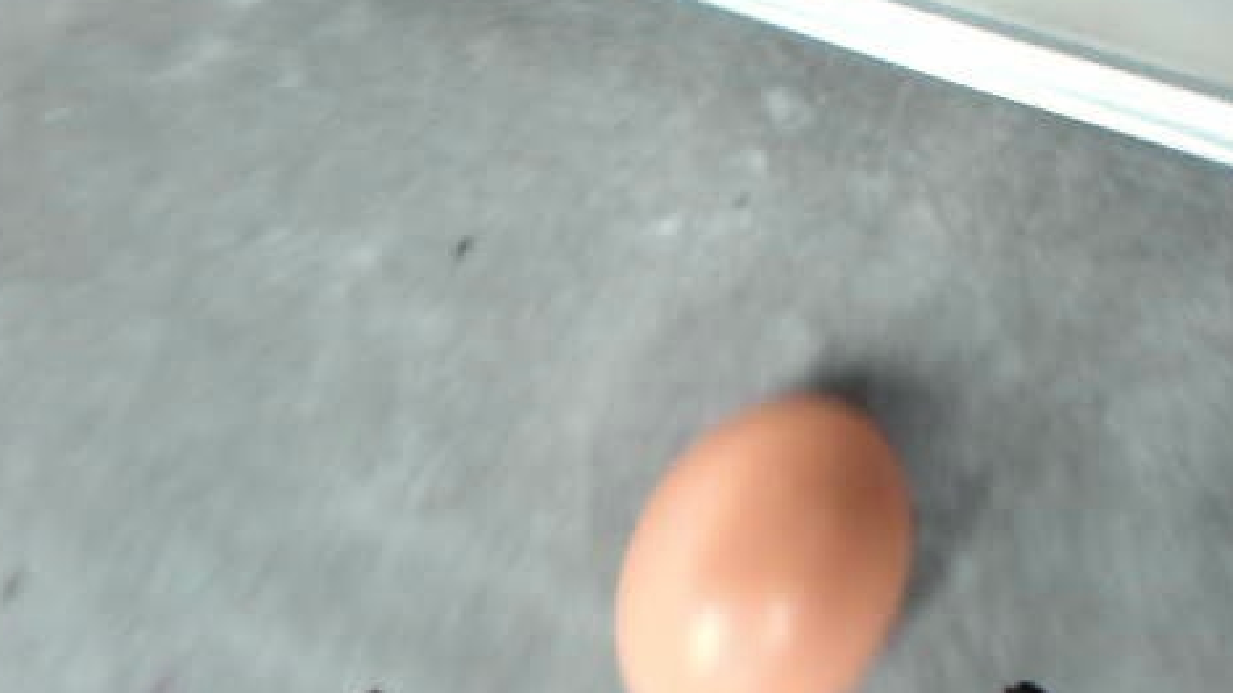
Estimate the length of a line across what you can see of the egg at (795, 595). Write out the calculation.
Physical span ≈ 4.3 cm
Opposite edges: (642, 519), (885, 640)
Span in pixels = sqrt((885 - 642)^2 + (640 - 519)^2) = 271 px
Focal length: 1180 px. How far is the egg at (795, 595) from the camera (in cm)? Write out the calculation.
Depth = focal length * physical span / span in pixels = 1180 * 4.3 / 271 = 18.7 cm
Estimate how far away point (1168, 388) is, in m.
0.199
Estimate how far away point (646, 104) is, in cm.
23.0
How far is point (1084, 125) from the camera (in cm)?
20.7
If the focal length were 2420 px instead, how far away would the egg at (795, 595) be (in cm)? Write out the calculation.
Depth = focal length * physical span / span in pixels = 2420 * 4.3 / 271 = 38.4 cm
